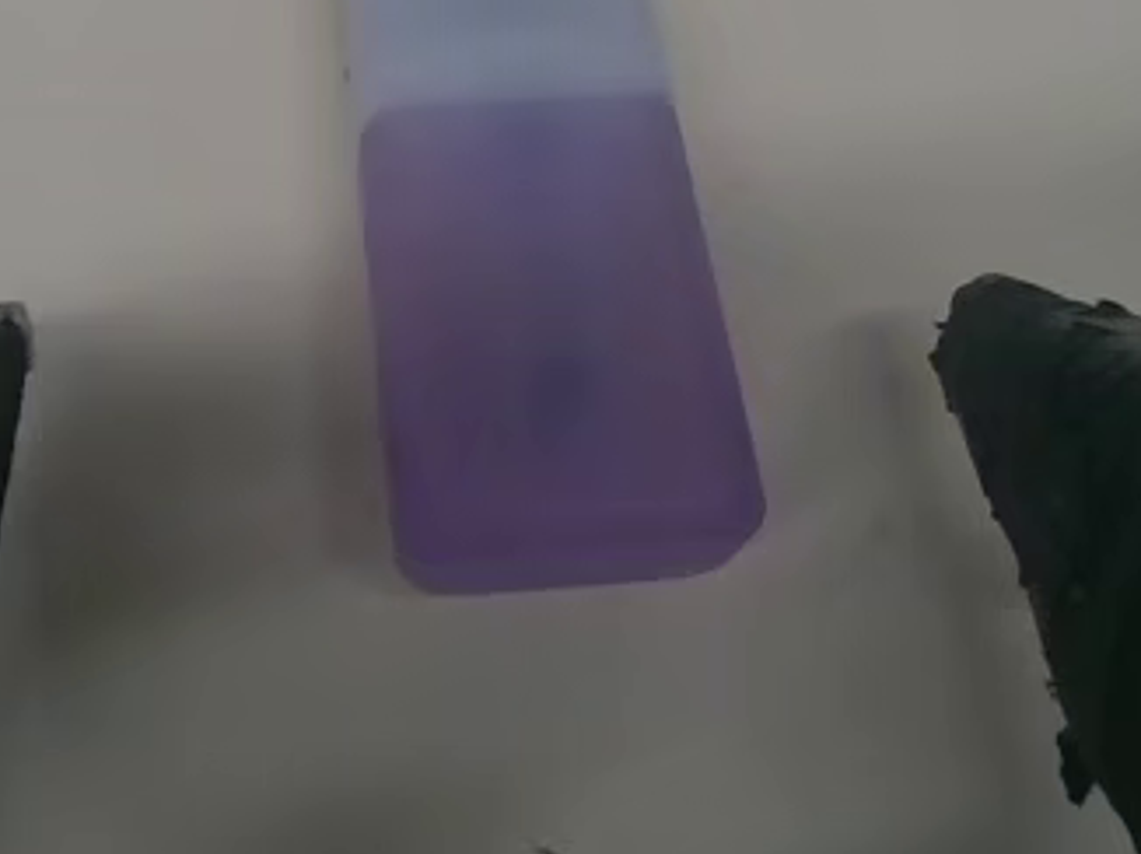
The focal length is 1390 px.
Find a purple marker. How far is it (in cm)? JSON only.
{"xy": [526, 43], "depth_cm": 11.9}
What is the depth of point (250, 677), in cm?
10.5
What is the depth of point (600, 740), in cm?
10.4
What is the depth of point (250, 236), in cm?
12.5
